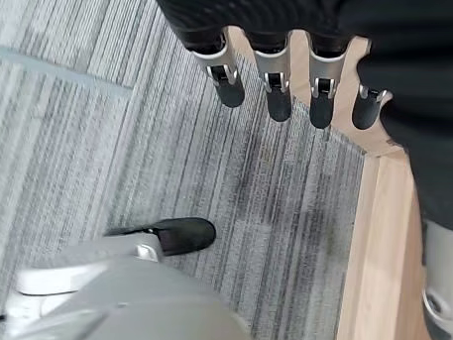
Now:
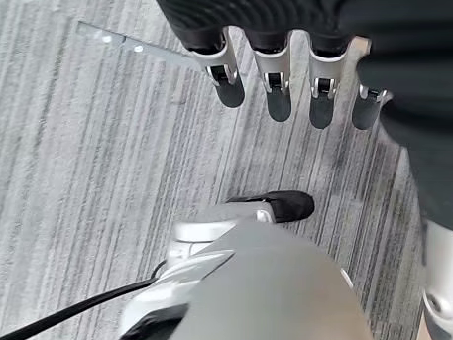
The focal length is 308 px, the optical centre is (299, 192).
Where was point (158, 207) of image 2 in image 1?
[12, 245]
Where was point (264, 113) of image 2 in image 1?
[153, 130]
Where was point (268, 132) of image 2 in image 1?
[158, 152]
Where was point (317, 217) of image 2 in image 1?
[220, 245]
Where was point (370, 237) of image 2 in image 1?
[279, 262]
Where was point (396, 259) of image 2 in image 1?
[307, 283]
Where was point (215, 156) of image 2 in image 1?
[91, 179]
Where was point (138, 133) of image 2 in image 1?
out of view
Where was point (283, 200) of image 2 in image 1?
[176, 229]
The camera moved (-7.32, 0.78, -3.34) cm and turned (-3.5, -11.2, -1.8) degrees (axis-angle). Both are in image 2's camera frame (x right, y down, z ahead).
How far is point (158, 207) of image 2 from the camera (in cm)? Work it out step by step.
In image 1: (12, 245)
Lens distortion: small
With the camera's turn undone = (12, 245) rotated by (3.5, 11.2, 1.8) degrees = (109, 213)
Shift in x = 109 − 158 = -49 px
Pixels from centre = 109 − 299 = -190 px
Depth = (focal length × move right − pixels from centre × move ahead) / shift = (308 × (-7.32) − (-190) × (-3.34)) / (-49) = (-2254.56 − 634.6) / (-49) = -2889.16 / (-49) = 59.0 cm
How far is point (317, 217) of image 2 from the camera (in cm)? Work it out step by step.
In image 1: (220, 245)
Lens distortion: small
With the camera's turn undone = (220, 245) rotated by (3.5, 11.2, 1.8) degrees = (281, 223)
Shift in x = 281 − 317 = -36 px
Pixels from centre = 281 − 299 = -18 px
Depth = (focal length × move right − pixels from centre × move ahead) / shift = (308 × (-7.32) − (-18) × (-3.34)) / (-36) = (-2254.56 − 60.12) / (-36) = -2314.68 / (-36) = 64.3 cm
